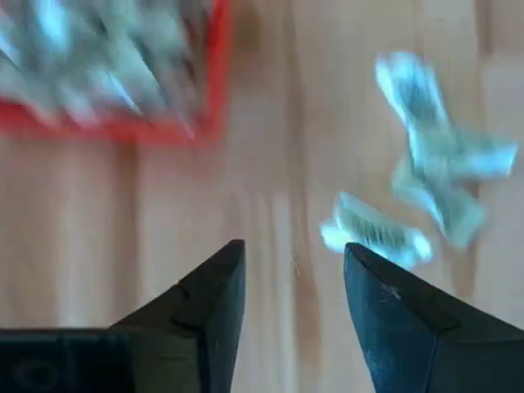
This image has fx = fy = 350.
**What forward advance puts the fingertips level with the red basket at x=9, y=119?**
About 7.0 centimeters

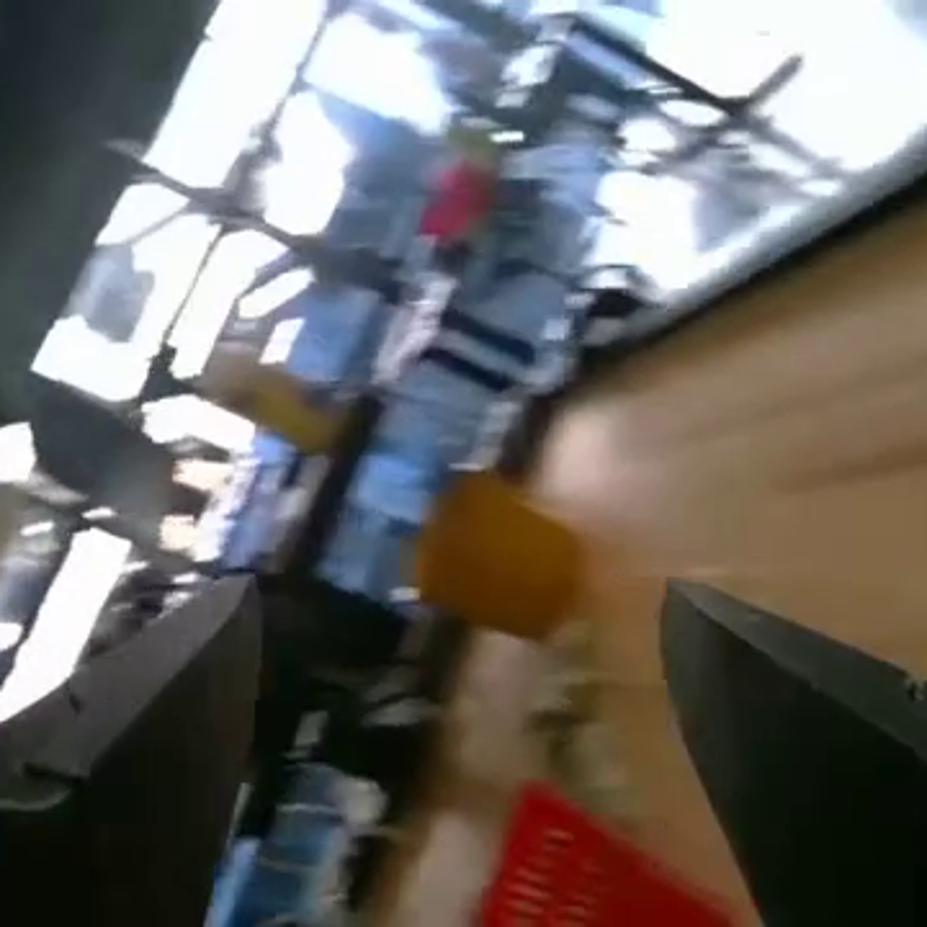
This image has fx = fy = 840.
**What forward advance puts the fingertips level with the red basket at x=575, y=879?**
About 19.3 centimeters

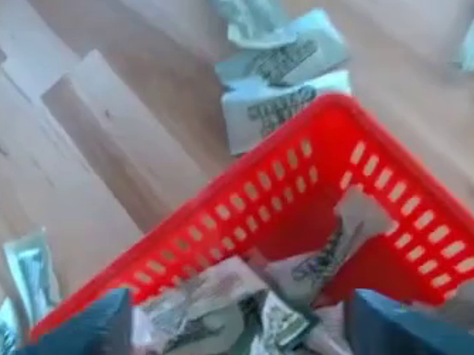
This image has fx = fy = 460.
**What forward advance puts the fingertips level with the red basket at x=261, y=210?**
About 9.6 centimeters

